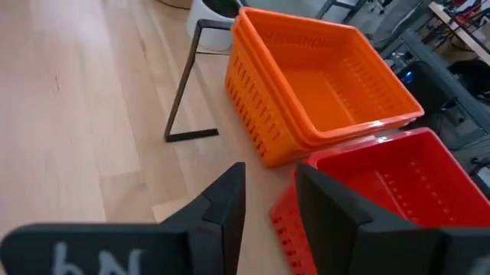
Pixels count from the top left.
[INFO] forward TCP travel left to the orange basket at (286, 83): 0.063m
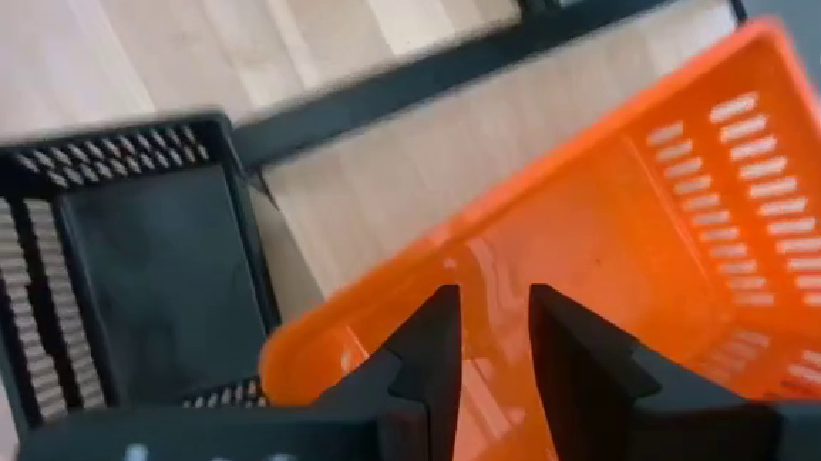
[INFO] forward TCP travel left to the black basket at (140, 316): 0.125m
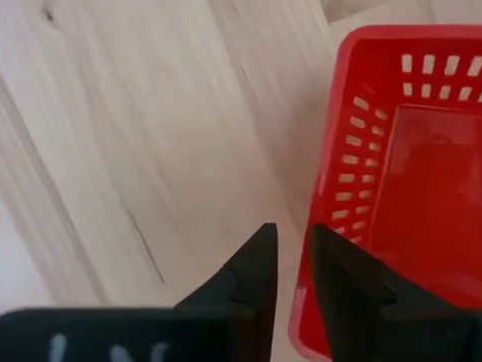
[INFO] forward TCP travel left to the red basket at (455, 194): 0.039m
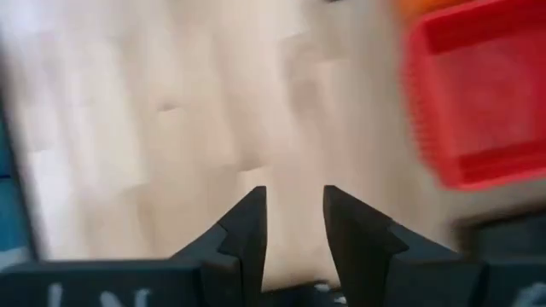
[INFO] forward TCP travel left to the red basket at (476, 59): 0.299m
